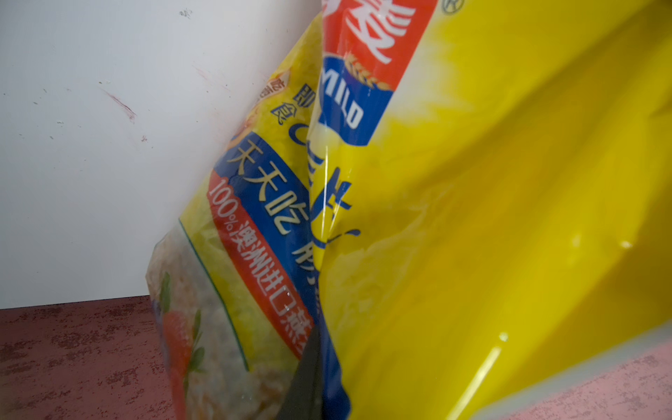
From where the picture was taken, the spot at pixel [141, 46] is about 192 mm away.
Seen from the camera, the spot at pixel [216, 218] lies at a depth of 114 mm.
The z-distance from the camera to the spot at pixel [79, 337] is 404 mm.
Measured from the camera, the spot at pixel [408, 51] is 89 mm away.
